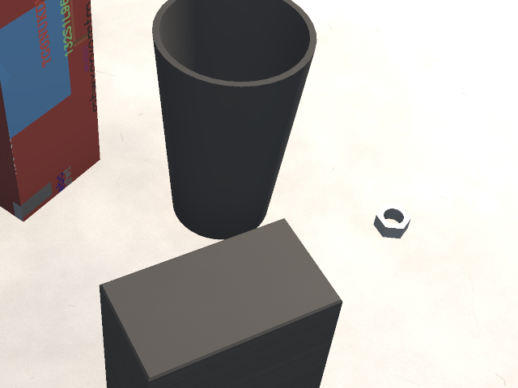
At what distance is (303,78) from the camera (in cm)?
39.7

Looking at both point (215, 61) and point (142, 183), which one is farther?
point (142, 183)

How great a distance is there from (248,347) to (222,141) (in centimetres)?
10.7

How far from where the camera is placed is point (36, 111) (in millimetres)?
424

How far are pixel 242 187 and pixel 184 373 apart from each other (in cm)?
13.0

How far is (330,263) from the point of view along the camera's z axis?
46.3 centimetres

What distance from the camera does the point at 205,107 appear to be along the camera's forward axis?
0.388 metres

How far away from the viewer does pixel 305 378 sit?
0.378 metres

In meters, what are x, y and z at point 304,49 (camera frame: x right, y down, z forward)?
(0.021, -0.065, 0.409)

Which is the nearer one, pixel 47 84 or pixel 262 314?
pixel 262 314

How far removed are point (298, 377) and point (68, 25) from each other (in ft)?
0.614

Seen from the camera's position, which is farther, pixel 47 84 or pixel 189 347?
pixel 47 84

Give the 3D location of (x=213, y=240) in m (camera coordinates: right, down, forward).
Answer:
(-0.023, 0.024, 0.466)

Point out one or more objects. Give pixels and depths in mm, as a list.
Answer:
- cup (227, 117): 390 mm

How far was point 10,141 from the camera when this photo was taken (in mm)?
419

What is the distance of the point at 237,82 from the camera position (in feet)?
1.233

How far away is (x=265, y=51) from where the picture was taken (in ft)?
1.439

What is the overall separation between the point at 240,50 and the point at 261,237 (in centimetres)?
12.1
